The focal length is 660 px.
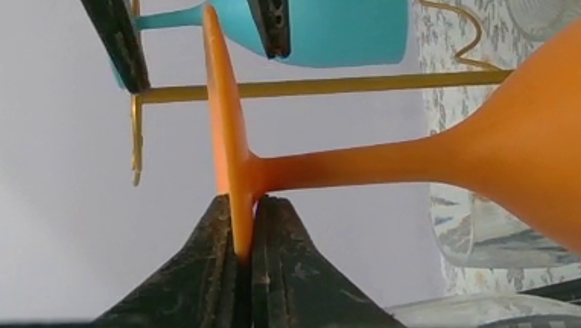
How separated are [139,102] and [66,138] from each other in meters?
0.409

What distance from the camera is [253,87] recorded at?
0.439 metres

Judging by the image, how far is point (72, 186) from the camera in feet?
2.602

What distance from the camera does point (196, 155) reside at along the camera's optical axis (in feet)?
2.659

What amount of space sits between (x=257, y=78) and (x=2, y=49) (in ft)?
1.028

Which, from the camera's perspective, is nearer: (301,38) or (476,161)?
(476,161)

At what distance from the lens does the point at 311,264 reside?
0.317 feet

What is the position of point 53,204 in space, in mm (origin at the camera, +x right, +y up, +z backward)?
(-289, -49, -791)

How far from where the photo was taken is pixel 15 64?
2.546 feet

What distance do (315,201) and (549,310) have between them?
46.6 centimetres

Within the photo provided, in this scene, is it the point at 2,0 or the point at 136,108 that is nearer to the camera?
the point at 136,108

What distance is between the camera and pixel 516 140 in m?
0.139

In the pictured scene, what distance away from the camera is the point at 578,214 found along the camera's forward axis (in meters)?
0.137

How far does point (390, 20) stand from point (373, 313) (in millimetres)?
298

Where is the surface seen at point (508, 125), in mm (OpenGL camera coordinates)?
(46, 8, -141)

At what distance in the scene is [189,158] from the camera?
80.9 cm

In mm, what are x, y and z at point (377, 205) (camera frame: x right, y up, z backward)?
(110, -52, -844)

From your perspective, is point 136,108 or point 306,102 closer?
point 136,108

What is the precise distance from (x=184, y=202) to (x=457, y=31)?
380 millimetres

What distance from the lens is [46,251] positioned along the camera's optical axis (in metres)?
0.793

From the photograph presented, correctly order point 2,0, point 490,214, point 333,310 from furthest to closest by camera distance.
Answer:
point 2,0 → point 490,214 → point 333,310

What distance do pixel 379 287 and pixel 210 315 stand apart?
2.597 ft

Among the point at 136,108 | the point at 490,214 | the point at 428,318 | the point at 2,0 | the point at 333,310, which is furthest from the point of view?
the point at 2,0
